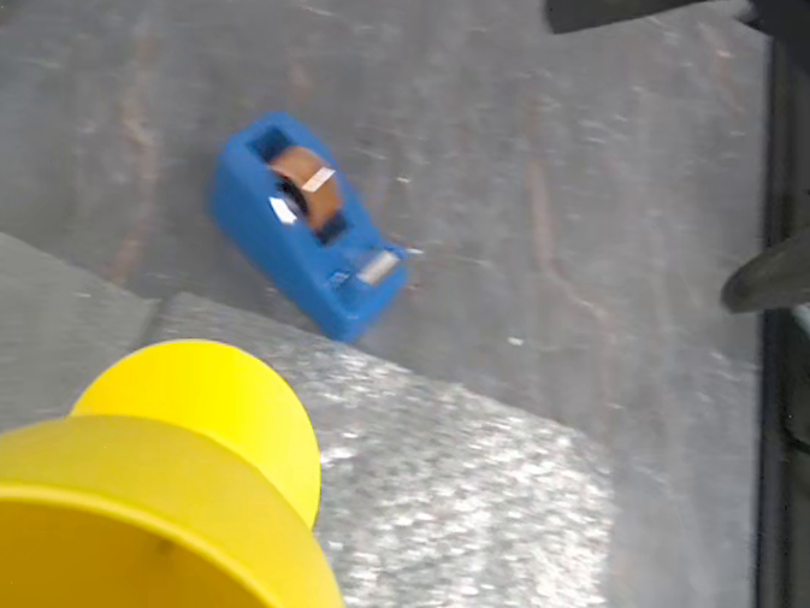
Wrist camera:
**Question:** In the wrist camera image, does the blue tape dispenser need to be moved right or left to be at the bubble wrap located at (461,531)?
Options: left | right
**Answer:** right

**Question:** Where is the blue tape dispenser vertically in the frame compared to the bubble wrap located at (461,531), up or down?
Options: up | down
**Answer:** up

**Question:** In terms of width, is the blue tape dispenser smaller than 4 cm?
Options: No | Yes
**Answer:** No

